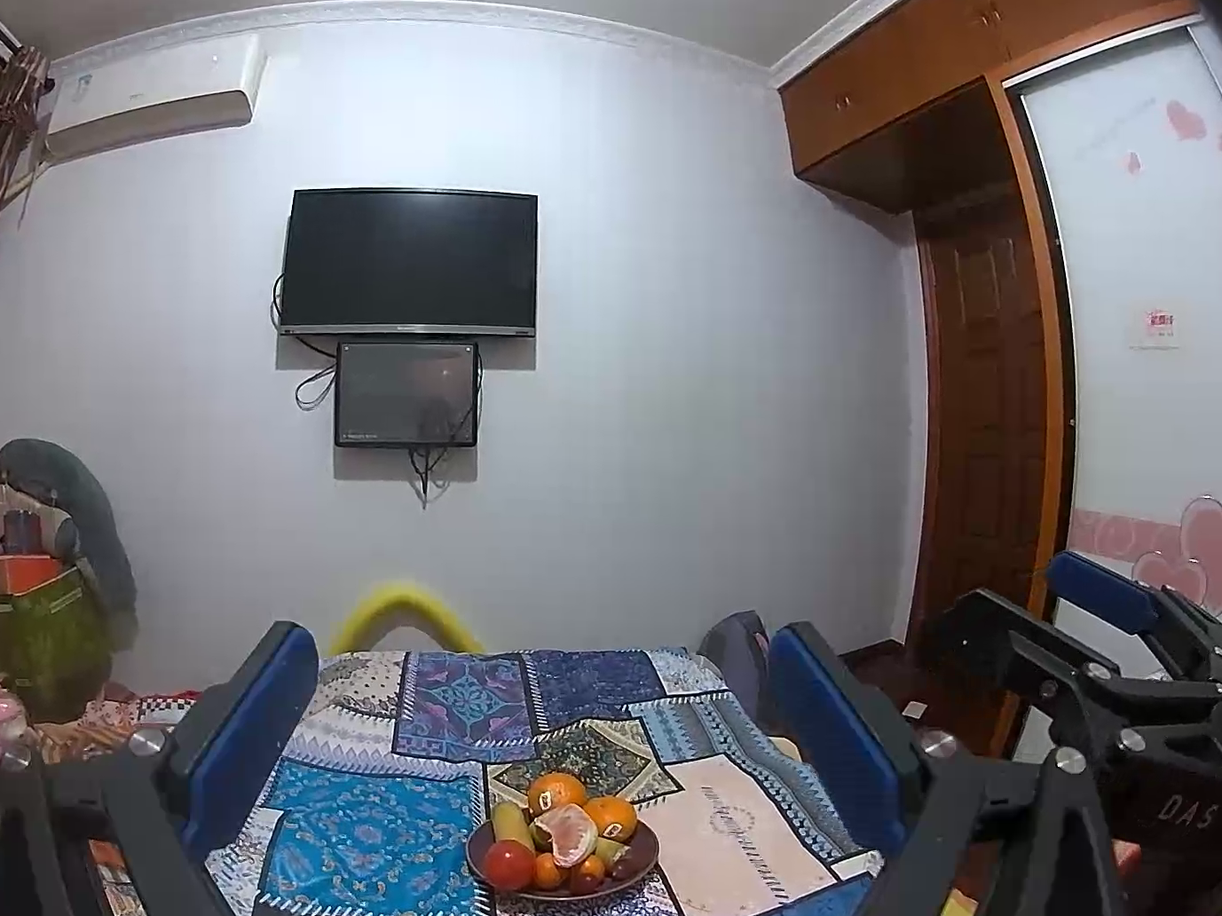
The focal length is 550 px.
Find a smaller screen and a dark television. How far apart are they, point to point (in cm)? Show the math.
Smaller screen: pixel (406, 394), depth ≈ 142.2 cm
Dark television: pixel (411, 263), depth ≈ 140.3 cm
Difference in the image plane ≈ 36.9 cm
Depth difference = 142.2 - 140.3 = 1.9 cm
Straight-line distance = sqrt(difference in the image plane^2 + depth difference^2) = sqrt(36.9^2 + 1.9^2) = 36.9 cm
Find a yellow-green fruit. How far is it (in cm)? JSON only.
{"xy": [510, 822], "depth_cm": 47.6}
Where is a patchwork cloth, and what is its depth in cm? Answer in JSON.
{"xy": [384, 848], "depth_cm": 44.5}
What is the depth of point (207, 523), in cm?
137.1
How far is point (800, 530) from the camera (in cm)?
185.5
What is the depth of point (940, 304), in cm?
175.7
